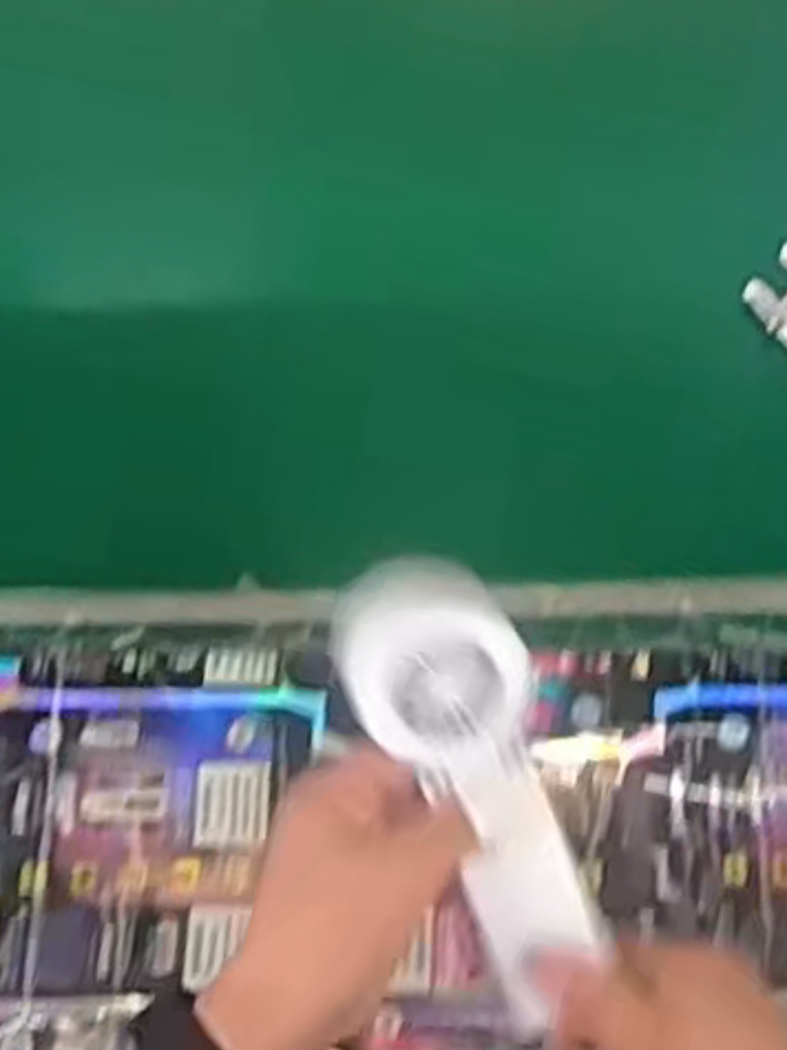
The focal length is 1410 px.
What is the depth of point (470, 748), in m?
0.464
